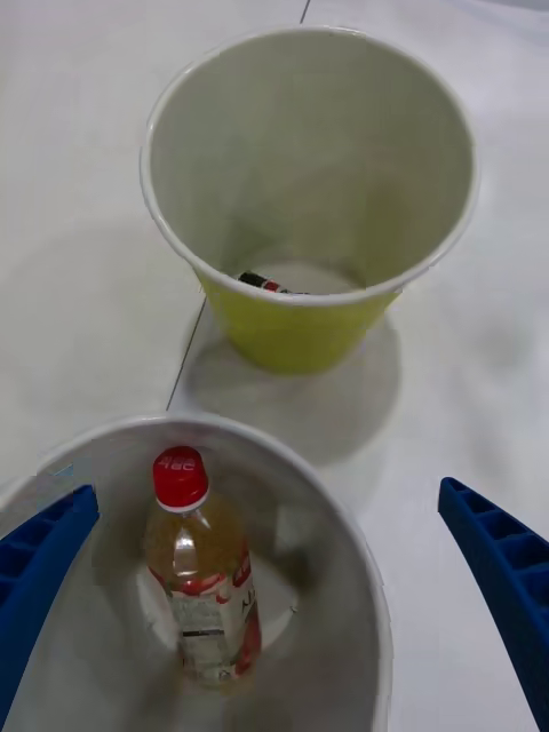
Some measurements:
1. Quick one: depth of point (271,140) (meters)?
The depth is 0.375m.
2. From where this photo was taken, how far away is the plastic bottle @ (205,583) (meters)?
It's roughly 0.282m from the lens.
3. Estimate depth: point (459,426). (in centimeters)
Depth: 45.3cm.
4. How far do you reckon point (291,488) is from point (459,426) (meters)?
roughly 0.263m
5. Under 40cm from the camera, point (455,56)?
No
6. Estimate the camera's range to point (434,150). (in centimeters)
Somewhere near 31.2cm.
